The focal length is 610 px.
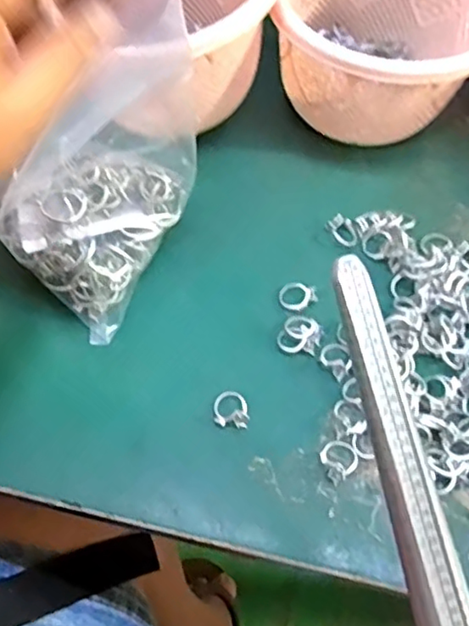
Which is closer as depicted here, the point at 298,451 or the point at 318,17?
the point at 298,451

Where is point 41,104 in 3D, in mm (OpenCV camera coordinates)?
(-67, -72, 208)

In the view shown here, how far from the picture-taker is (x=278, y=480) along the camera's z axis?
1.030 ft

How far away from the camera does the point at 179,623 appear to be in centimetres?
61.9

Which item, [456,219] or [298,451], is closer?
[298,451]

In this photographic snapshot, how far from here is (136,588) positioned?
1.483 feet

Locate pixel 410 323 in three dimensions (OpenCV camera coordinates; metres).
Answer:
(0.100, 0.006, 0.350)

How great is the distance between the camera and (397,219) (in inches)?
15.41

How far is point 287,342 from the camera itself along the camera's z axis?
0.351 meters

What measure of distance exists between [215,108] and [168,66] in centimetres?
9.7

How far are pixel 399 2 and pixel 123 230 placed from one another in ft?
0.899

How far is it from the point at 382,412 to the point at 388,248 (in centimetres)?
19.6

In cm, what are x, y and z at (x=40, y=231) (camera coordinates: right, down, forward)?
(-10.7, -4.5, 33.2)

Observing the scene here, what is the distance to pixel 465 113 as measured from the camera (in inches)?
17.97

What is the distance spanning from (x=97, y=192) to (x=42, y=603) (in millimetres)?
268

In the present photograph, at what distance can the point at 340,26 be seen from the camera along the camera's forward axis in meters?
0.459

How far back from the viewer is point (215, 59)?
13.79 inches

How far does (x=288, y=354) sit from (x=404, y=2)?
279 mm

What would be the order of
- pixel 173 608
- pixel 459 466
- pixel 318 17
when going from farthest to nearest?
pixel 173 608, pixel 318 17, pixel 459 466

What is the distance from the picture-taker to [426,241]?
1.296 feet

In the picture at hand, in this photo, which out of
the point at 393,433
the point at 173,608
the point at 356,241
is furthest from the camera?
the point at 173,608

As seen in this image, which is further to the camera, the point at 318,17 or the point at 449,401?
the point at 318,17

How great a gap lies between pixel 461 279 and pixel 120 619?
0.322 metres
